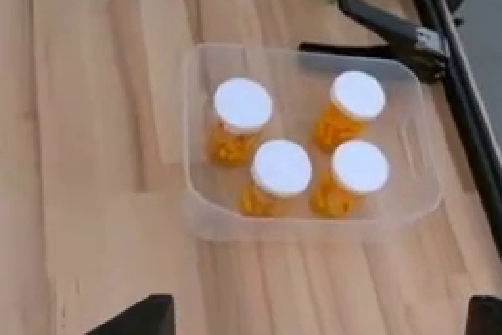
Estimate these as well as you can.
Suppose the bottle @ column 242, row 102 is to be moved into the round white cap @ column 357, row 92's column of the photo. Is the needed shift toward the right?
yes
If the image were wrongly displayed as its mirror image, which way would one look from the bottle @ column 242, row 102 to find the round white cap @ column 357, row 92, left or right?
left
